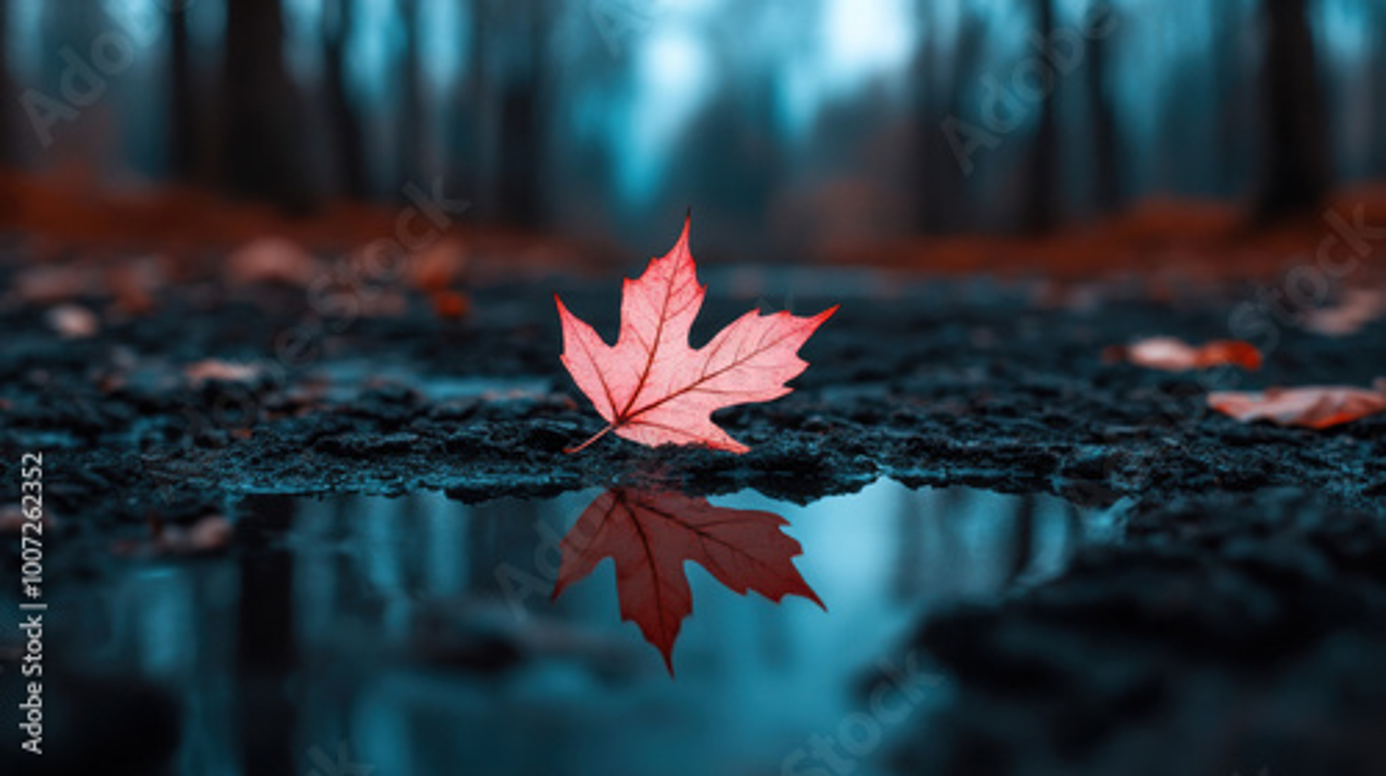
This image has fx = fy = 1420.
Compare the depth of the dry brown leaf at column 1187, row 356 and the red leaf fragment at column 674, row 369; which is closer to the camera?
The red leaf fragment.
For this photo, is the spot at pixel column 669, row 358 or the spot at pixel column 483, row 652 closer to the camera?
The spot at pixel column 483, row 652.
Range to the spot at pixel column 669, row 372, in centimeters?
40.5 cm.
